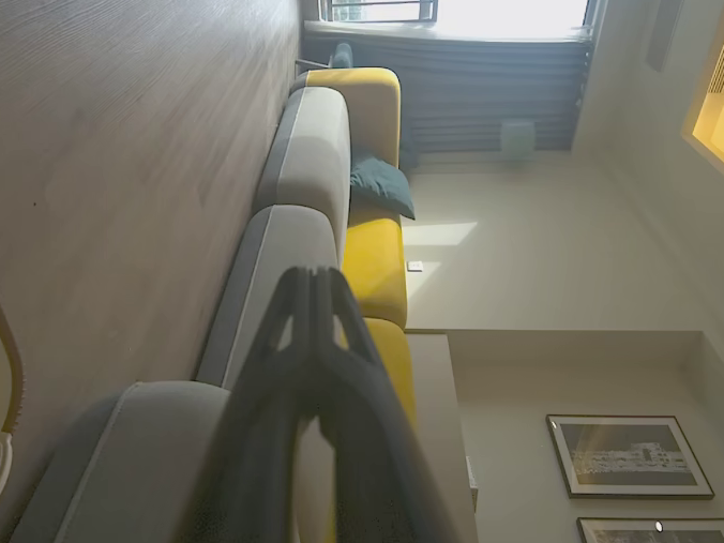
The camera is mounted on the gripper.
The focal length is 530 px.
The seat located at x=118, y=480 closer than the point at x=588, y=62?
yep

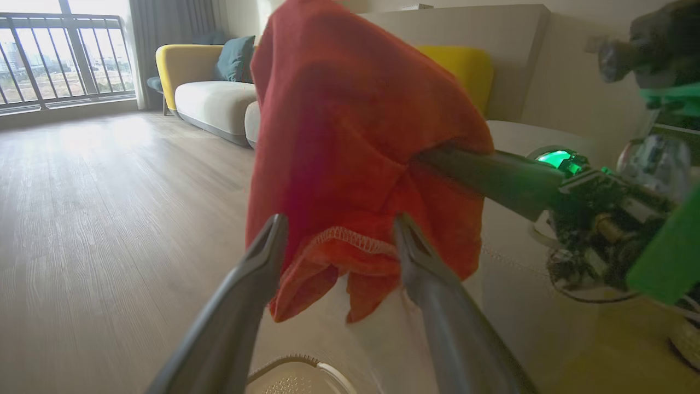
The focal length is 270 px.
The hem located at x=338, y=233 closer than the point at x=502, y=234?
yep

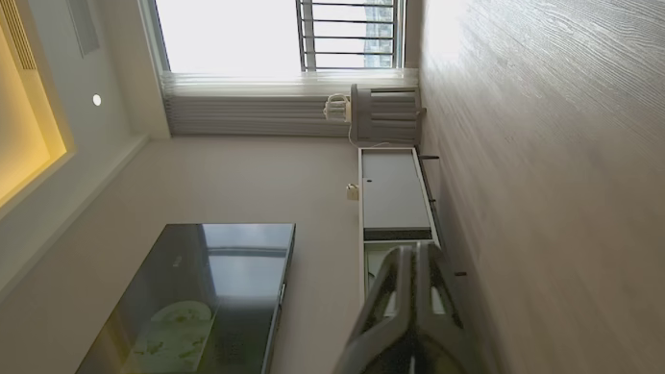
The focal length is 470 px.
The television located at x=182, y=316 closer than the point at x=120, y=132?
yep

